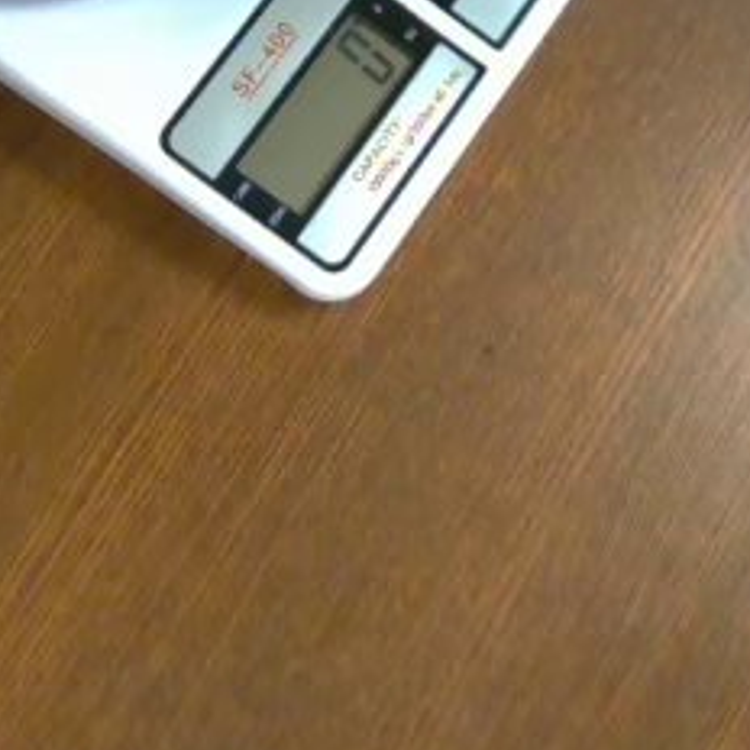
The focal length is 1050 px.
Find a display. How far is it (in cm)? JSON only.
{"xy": [347, 88], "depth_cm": 26.5}
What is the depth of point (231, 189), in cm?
25.8
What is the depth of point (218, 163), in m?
0.26
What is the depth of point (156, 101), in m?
0.26
